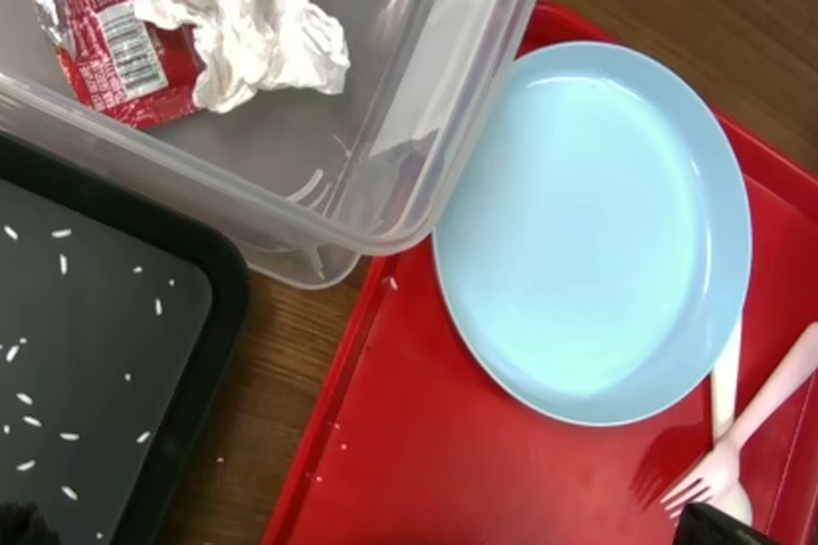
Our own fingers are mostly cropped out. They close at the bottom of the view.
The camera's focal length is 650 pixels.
Getting the TCP in line with the red wrapper takes 9.0cm left and 4.7cm up.
The Euclidean distance from the gripper fingertips to the red tray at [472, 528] is 22.9cm.
Ignoring sideways offset, the fork at [706, 484] is ahead of the fingertips along the tool axis by 18.4cm.
The axial distance from the jaws to the red wrapper is 18.8cm.
To be in line with the fork at [706, 484], the fingertips should slide 17.5cm right.
